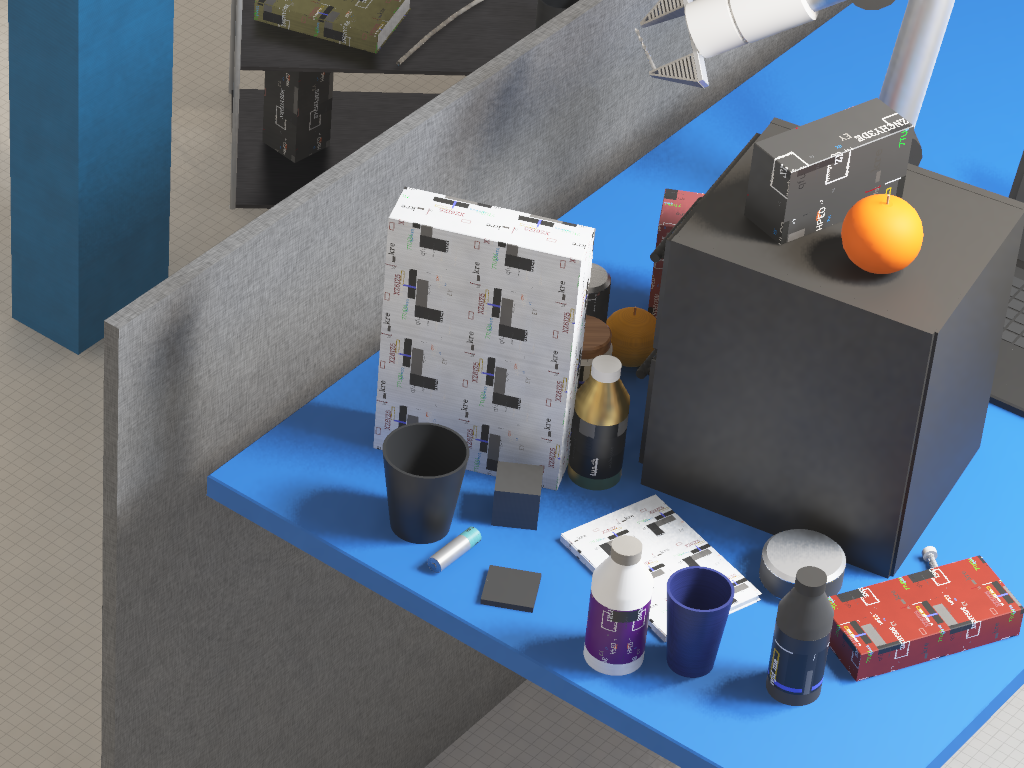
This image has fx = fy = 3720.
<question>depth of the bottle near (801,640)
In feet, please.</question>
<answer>roughly 11.7 feet</answer>
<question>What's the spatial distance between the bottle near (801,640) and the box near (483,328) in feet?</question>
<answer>roughly 1.5 feet</answer>
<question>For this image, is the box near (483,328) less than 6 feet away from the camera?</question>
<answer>no</answer>
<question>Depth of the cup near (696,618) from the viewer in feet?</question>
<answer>roughly 11.8 feet</answer>
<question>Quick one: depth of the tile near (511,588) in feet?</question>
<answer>roughly 12.2 feet</answer>
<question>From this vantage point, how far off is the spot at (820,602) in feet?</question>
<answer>roughly 11.7 feet</answer>
